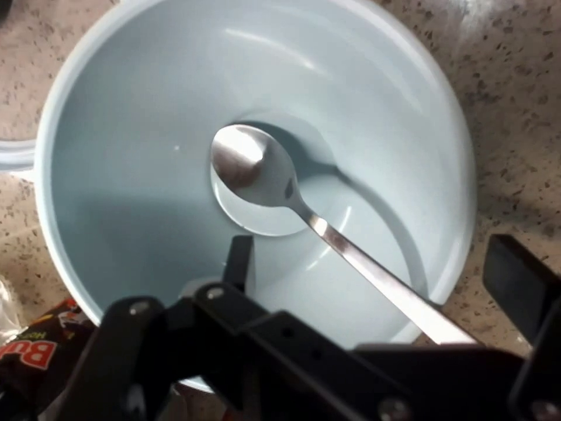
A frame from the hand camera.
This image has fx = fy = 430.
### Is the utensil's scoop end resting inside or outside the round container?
Inside it

### Using depth, how far is the metal spoon located at column 253, row 167 from the light blue bowl located at column 109, row 117?
Looks like 7.3 cm.

### What is the depth value of the metal spoon located at column 253, row 167?
Estimated at 22.8 cm.

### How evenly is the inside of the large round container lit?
It is lit unevenly, with bright reflections in some places and darker shadows in others.

### Which one is closer to the lens, the surface at column 64, row 21 or the surface at column 92, row 392, in this image?
Going with the surface at column 92, row 392.

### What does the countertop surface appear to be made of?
It looks like speckled stone or a stone-like material.

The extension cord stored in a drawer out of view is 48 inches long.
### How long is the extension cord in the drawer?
48 inches

### How much distance separates the camera from the light blue bowl located at column 109, row 117?
About 19.6 cm.

